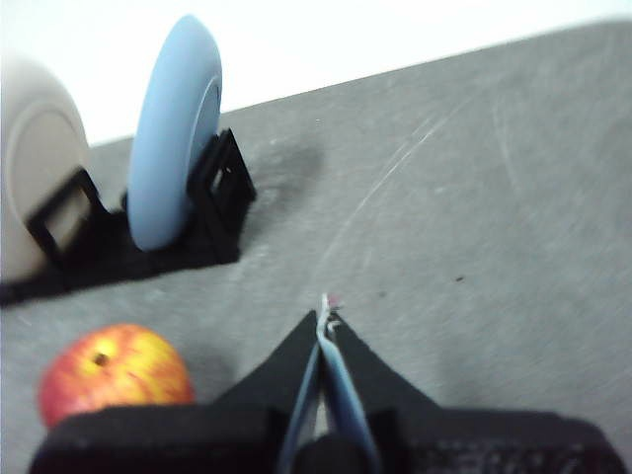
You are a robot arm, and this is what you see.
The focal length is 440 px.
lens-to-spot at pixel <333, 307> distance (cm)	31.1
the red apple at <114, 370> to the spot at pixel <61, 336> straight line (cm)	17.9
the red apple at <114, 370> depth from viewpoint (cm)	22.5
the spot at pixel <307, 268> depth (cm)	35.7
